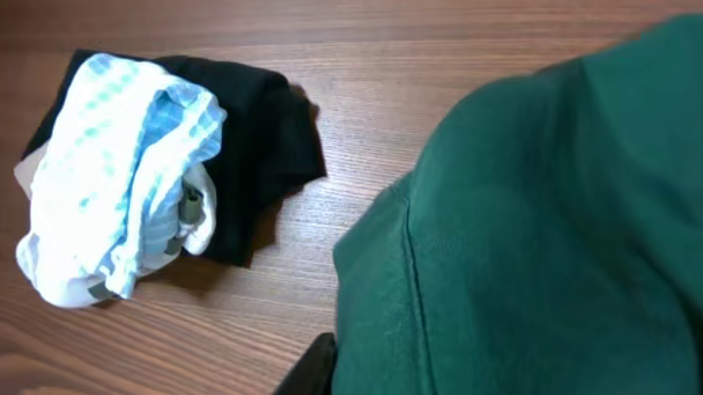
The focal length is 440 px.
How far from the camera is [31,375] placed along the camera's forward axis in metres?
0.43

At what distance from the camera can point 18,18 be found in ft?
1.65

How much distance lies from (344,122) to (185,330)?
0.23m

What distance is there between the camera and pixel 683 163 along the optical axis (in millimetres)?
284

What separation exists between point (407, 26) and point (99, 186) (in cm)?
26.3

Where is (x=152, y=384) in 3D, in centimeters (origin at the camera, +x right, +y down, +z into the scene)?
(-17.2, 16.3, 39.0)

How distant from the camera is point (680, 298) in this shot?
275mm

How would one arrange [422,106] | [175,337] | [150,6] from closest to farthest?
[422,106] < [175,337] < [150,6]

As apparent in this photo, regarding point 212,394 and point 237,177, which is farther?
point 212,394

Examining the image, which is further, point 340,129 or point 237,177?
point 340,129

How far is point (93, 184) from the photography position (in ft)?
1.01

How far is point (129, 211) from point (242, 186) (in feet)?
0.26

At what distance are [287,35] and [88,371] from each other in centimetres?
35.3

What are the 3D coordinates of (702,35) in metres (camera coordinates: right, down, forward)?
(0.252, -0.116, 0.295)

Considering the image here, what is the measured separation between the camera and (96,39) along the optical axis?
0.47 m

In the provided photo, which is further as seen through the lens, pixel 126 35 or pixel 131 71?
pixel 126 35

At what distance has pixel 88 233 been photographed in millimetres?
312

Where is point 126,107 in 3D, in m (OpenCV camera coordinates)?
(-0.151, -0.061, 0.305)

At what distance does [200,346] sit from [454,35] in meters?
0.34

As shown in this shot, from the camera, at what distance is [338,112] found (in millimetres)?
374

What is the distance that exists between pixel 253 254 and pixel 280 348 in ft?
0.26

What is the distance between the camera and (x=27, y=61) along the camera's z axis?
0.49m

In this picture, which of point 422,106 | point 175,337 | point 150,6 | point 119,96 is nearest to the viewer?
point 119,96
